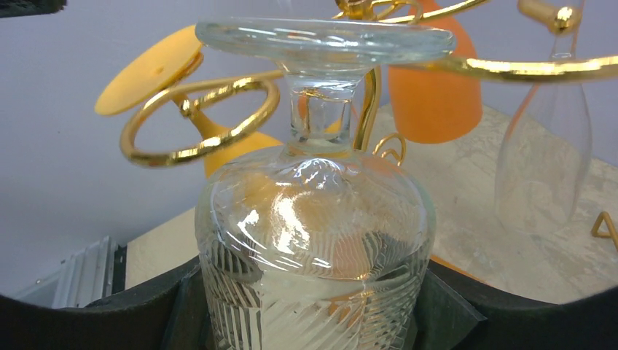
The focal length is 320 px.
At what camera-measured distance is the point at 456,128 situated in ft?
0.881

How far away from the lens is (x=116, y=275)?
0.561 meters

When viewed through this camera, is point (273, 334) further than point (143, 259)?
No

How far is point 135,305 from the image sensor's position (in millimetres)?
67

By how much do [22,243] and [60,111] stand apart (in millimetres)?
265

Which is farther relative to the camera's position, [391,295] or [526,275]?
[526,275]

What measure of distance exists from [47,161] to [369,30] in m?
0.610

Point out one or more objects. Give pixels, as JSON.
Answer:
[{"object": "inverted wine glass", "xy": [313, 218]}]

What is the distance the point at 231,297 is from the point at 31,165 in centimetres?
59.8

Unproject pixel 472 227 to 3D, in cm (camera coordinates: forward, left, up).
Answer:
(41.5, -20.8, -6.5)

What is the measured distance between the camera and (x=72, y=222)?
56.6cm

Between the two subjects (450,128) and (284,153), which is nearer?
(284,153)

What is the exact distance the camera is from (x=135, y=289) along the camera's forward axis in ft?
0.273

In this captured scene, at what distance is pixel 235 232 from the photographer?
72 millimetres

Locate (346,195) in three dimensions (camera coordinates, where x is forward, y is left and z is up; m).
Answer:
(0.074, -0.007, -0.004)

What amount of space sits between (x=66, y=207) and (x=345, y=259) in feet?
2.140

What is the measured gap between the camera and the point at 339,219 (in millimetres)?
71

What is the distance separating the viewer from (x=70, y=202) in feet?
1.790
